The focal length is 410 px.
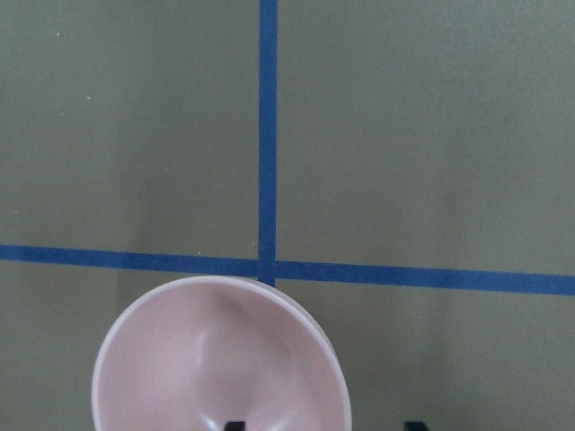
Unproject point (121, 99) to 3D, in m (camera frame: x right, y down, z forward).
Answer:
(-0.100, -0.069, 0.250)

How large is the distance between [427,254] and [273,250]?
0.084 meters

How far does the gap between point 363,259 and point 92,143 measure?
0.177 metres

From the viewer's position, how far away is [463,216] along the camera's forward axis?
217mm

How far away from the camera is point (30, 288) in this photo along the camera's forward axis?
0.267 metres

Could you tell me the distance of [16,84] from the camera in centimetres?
26.3

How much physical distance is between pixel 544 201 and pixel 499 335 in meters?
0.072

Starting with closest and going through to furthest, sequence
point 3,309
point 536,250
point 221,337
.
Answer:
point 536,250 < point 221,337 < point 3,309

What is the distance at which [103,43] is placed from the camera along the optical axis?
250mm

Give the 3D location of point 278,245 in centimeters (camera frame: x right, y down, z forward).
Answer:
(-0.5, 1.8, 23.6)

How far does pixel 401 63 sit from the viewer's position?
219 mm

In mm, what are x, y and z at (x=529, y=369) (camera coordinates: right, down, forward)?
(125, 81, 214)

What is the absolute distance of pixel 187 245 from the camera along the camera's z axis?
246 millimetres

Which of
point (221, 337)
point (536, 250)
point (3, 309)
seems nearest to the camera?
point (536, 250)

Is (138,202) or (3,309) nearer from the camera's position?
(138,202)

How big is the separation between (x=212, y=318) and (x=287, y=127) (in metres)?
0.114

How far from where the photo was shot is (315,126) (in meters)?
0.229

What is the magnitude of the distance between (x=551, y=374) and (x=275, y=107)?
0.665ft

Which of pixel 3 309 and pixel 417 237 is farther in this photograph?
pixel 3 309

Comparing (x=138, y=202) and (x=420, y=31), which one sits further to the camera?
(x=138, y=202)

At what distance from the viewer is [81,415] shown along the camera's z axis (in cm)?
26.5

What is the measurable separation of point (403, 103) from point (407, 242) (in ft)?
0.243

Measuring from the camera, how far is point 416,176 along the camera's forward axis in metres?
0.220
